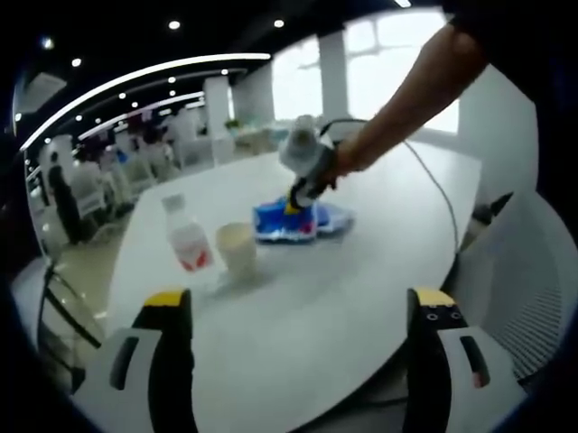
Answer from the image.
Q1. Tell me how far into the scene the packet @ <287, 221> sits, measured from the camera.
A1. 41.2 cm

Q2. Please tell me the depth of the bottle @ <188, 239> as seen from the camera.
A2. 23.1 cm

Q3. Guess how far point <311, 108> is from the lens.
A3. 340.9 cm

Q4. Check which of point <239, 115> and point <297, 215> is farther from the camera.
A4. point <239, 115>

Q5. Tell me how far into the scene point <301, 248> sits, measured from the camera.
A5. 37.9 cm

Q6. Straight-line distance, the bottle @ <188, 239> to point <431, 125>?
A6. 262.8 cm

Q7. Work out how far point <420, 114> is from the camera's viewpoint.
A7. 19.3 cm

